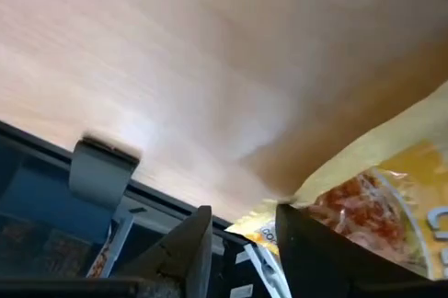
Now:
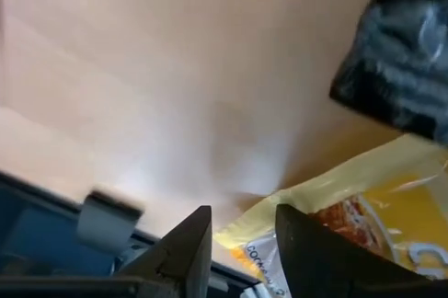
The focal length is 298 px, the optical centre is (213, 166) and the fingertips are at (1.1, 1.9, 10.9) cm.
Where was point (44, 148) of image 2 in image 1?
[30, 86]
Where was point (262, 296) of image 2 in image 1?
[262, 253]
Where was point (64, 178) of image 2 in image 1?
[55, 123]
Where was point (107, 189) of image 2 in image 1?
[100, 134]
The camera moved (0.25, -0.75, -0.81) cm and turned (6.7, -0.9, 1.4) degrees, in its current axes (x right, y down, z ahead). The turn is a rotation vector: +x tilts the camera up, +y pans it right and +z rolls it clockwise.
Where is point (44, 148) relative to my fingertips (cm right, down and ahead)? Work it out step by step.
In image 1: (30, 86)
Lens distortion: small
Without the rotation = (30, 86) rotated by (-6.7, 0.9, -1.4) degrees = (39, 127)
Shift in y = 127 - 148 = -21 px
Pixels from centre = 127 - 166 = -39 px
Depth = (focal length * move down - pixels from centre * move ahead) / shift = (298 * (-0.75) - (-39) * (-0.81)) / (-21) = (-223.5 - 31.59) / (-21) = -255.09 / (-21) = 12.1 cm
Right of the camera = (x - centre x) * depth / focal length = (44 - 213) * 12.1 / 298 = -6.9 cm
Down from the camera = (y - centre y) * depth / focal length = (148 - 166) * 12.1 / 298 = -0.7 cm
From the fingertips = (right, down, depth) - fingertips = (-6.9, -0.7, 12.1) - (1.1, 1.9, 10.9) = (-8.0, -2.6, 1.2) cm
Is that point where the fingertips would close? no
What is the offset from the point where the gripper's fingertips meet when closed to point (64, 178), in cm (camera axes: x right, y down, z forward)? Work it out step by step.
In image 1: (55, 123)
Lens distortion: small
Without the rotation = (55, 123) rotated by (-6.7, 0.9, -1.4) degrees = (62, 162)
Shift in y = 162 - 178 = -16 px
Pixels from centre = 162 - 166 = -4 px
Depth = (focal length * move down - pixels from centre * move ahead) / shift = (298 * (-0.75) - (-4) * (-0.81)) / (-16) = (-223.5 - 3.24) / (-16) = -226.74 / (-16) = 14.2 cm
Right of the camera = (x - centre x) * depth / focal length = (64 - 213) * 14.2 / 298 = -7.1 cm
Down from the camera = (y - centre y) * depth / focal length = (178 - 166) * 14.2 / 298 = 0.6 cm
From the fingertips = (right, down, depth) - fingertips = (-7.1, 0.6, 14.2) - (1.1, 1.9, 10.9) = (-8.2, -1.3, 3.3) cm
Is that point where the fingertips would close? no
